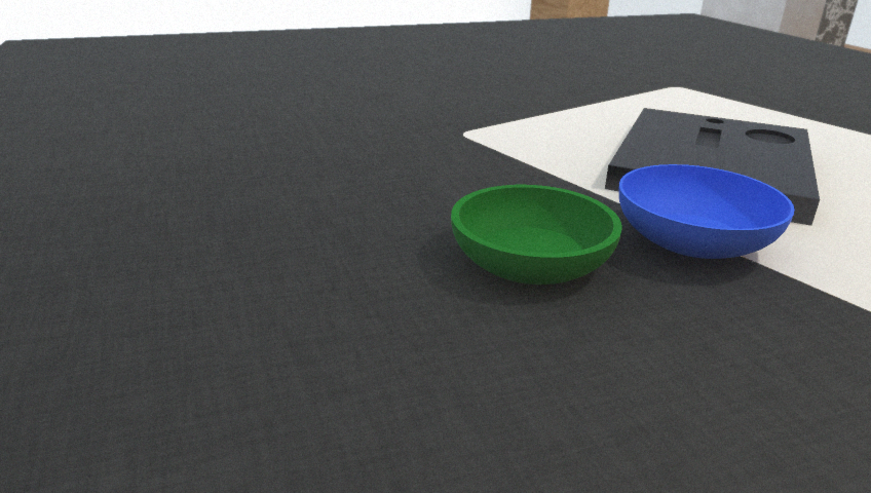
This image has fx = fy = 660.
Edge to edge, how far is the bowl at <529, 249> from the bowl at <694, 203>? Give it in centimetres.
0.8

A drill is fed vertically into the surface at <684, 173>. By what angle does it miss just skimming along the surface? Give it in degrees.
7

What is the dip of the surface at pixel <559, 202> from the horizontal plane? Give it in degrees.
76

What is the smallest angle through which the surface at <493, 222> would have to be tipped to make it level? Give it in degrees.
47

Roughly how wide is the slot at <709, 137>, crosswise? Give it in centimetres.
1.4

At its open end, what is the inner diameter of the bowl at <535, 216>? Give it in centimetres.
7.3

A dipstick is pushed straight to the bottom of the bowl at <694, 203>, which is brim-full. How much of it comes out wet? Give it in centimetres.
2.3

